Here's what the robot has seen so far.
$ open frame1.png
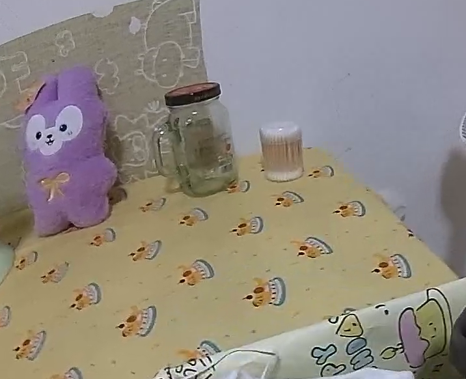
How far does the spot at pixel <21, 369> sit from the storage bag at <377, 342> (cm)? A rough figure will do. 31
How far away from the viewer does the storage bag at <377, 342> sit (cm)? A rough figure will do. 16
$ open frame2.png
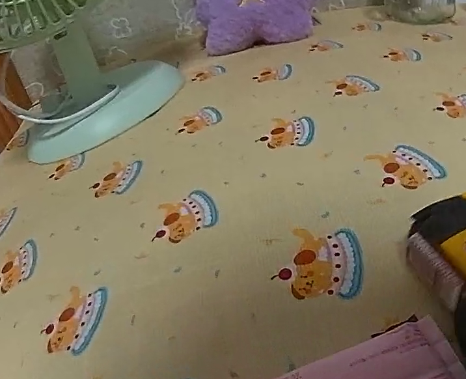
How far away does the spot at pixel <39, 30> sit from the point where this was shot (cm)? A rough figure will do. 26
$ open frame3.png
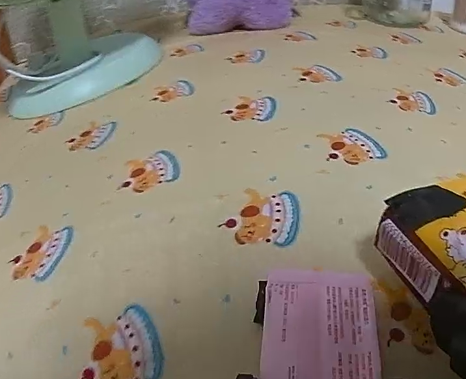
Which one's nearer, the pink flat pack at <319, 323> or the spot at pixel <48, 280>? pink flat pack at <319, 323>
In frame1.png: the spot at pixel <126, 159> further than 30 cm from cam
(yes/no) yes
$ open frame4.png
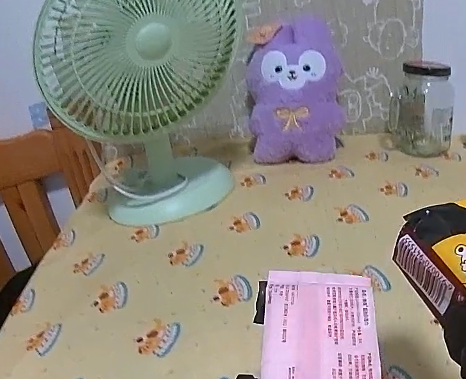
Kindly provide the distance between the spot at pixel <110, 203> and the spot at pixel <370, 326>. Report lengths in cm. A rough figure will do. 47
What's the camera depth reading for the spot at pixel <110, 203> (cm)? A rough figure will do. 54
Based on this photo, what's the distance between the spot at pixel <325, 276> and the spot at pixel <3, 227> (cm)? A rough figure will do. 81
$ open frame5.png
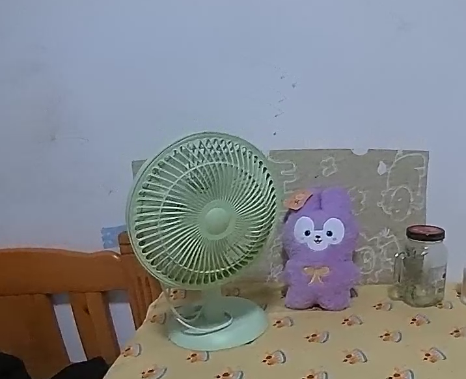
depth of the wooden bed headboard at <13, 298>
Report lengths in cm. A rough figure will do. 89
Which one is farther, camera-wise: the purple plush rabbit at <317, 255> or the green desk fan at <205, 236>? purple plush rabbit
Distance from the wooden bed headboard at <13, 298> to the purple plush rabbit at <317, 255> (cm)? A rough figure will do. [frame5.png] 76
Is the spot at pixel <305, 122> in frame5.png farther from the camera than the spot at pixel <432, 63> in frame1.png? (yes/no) yes
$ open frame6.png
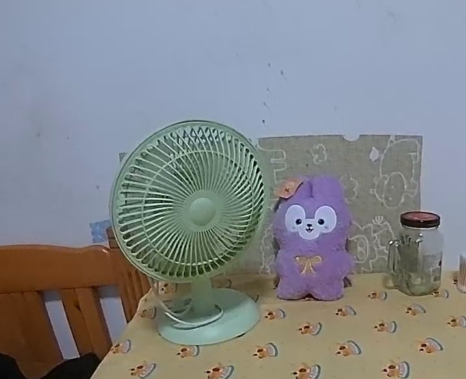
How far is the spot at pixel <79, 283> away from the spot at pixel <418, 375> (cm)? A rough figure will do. 71
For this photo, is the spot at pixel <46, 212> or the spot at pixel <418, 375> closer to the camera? spot at pixel <418, 375>
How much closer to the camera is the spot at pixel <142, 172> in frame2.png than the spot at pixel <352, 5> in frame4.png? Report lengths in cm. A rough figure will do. 32
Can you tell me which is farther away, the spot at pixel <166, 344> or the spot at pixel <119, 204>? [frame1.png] spot at pixel <119, 204>
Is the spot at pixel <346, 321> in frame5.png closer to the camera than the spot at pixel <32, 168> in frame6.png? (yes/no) yes
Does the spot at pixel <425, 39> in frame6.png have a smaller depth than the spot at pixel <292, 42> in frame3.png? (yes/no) no
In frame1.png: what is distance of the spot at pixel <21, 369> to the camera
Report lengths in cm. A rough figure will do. 30
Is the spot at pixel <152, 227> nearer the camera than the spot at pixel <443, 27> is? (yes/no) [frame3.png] yes
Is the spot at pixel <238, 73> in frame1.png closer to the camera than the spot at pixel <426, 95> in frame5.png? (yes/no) yes
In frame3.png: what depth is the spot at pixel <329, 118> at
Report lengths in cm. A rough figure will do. 26
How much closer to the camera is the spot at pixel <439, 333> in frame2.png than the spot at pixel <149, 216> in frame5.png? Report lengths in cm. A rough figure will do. 40
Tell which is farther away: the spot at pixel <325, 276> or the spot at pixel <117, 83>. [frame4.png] spot at pixel <117, 83>
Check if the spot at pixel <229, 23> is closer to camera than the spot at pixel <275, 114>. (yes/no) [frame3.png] no
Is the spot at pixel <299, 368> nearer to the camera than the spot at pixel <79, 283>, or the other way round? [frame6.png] spot at pixel <299, 368>
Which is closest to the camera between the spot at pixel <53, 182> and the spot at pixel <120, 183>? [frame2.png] spot at pixel <120, 183>
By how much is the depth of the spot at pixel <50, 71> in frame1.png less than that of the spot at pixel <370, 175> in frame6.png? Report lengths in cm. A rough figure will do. 19
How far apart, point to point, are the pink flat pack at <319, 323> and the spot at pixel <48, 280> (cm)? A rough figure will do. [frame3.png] 13
